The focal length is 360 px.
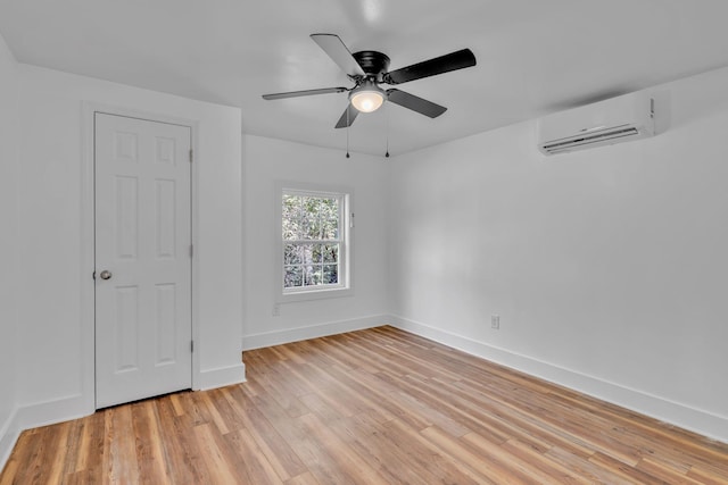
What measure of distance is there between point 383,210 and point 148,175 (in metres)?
3.01

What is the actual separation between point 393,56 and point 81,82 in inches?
86.8

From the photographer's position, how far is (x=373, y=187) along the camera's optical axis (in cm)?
502

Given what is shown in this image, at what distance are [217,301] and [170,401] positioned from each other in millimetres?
815

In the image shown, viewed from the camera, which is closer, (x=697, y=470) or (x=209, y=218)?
(x=697, y=470)

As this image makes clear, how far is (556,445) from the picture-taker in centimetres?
223

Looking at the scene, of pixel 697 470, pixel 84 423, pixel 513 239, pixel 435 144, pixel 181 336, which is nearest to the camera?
pixel 697 470

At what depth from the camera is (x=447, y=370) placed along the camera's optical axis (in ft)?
11.3

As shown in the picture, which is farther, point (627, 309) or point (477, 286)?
point (477, 286)

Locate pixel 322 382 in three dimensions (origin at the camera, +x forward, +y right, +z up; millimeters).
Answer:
(3170, -361, -1217)

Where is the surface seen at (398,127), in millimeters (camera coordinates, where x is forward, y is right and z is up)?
(3697, 352, 1165)

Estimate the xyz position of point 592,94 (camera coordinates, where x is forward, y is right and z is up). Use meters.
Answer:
(2.79, 1.75, 1.13)

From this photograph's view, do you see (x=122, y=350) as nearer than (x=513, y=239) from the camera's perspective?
Yes

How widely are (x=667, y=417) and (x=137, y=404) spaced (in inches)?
150

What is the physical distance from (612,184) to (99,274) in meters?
3.92

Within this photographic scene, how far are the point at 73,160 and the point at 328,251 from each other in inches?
110

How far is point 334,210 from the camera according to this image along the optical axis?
4.82 meters

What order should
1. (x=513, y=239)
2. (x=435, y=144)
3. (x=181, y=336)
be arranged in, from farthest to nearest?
(x=435, y=144) > (x=513, y=239) > (x=181, y=336)

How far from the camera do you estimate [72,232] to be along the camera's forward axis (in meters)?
2.54

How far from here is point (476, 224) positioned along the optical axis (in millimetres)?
3926

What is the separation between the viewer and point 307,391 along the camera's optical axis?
299cm

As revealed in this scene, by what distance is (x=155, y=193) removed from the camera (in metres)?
2.85

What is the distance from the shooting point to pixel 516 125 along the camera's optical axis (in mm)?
3533
